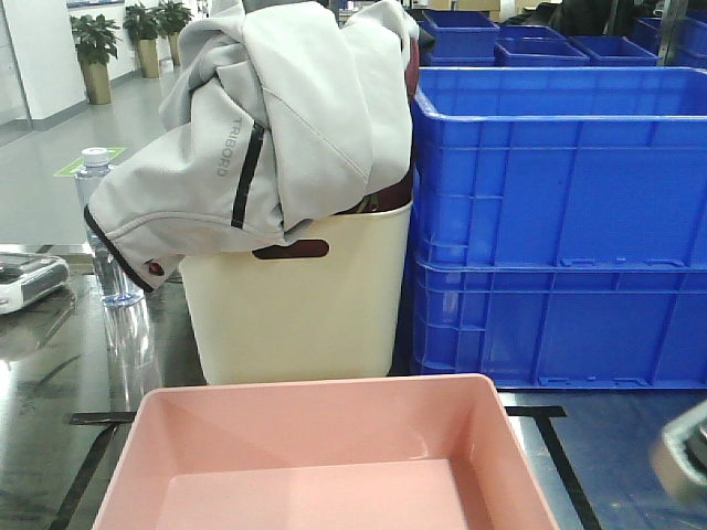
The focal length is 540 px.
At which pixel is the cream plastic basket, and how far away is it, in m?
(338, 314), 0.586 m
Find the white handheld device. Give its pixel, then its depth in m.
(24, 282), 0.778 m
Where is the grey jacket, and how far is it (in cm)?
(278, 118), 41.0 cm
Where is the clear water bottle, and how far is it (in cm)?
(125, 316), 81.0 cm
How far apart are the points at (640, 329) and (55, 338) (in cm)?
74.7
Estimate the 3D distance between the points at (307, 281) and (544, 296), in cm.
26.2
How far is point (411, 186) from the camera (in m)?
0.58
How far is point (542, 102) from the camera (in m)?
0.80
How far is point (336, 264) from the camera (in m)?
0.56
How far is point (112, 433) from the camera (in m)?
0.59
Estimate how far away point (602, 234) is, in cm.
56.8
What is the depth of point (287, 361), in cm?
60.9
